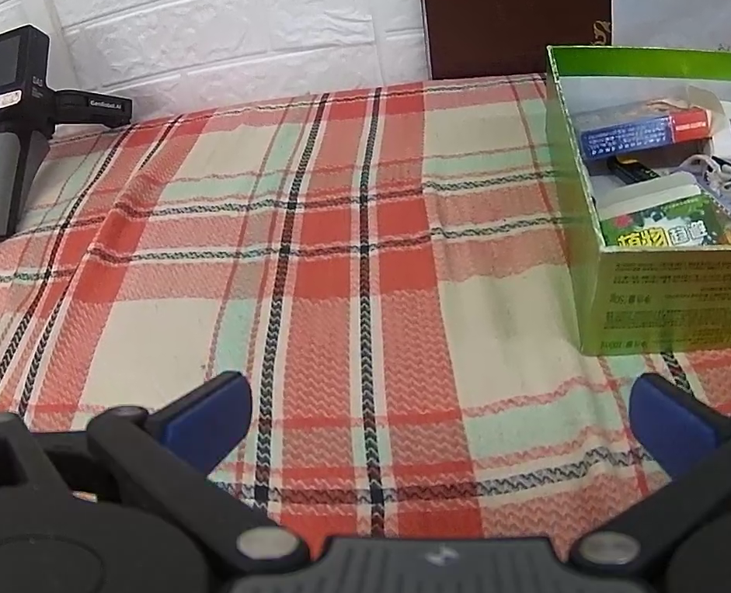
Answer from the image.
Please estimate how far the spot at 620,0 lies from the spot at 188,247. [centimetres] Around 42 centimetres, point to point.
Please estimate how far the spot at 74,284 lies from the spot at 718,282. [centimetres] Around 36 centimetres, point to point.
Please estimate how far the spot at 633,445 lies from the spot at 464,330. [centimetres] Around 10 centimetres, point to point.
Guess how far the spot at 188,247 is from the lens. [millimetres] Looks like 364 millimetres.
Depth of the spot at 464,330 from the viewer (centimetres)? The spot at 464,330 sits about 28 centimetres away.
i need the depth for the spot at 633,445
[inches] 8 inches from the camera.
